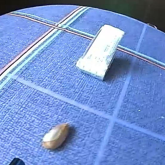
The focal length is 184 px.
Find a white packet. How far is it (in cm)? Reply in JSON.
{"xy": [101, 53], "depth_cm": 24.0}
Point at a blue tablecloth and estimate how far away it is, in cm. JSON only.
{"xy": [130, 147], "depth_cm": 20.3}
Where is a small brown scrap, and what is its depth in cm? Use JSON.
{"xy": [55, 137], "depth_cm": 17.5}
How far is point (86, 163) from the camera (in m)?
0.18
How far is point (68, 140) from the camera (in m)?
0.19
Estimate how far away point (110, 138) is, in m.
0.20
